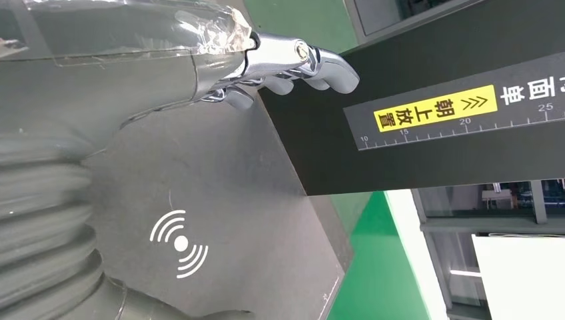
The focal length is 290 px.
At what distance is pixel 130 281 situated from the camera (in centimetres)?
19.1

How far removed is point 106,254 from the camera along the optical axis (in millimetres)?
181
